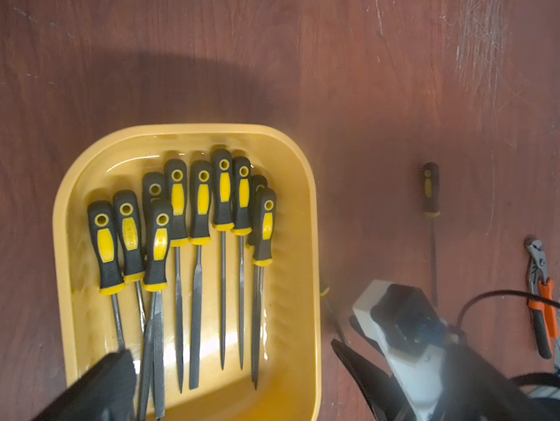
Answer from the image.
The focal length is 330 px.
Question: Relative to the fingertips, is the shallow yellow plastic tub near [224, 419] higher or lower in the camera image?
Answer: In the camera image, the shallow yellow plastic tub near [224, 419] appears lower than the fingertips.

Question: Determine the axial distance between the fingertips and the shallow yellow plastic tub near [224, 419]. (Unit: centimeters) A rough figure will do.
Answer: The remaining forward travel before the fingers are even with the shallow yellow plastic tub near [224, 419] is 10 cm.

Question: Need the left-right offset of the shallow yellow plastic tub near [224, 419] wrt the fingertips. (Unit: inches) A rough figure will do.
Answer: Lining my fingers up with the shallow yellow plastic tub near [224, 419] takes a sideways move of 2 in to the left.

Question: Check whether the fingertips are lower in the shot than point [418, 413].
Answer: No.

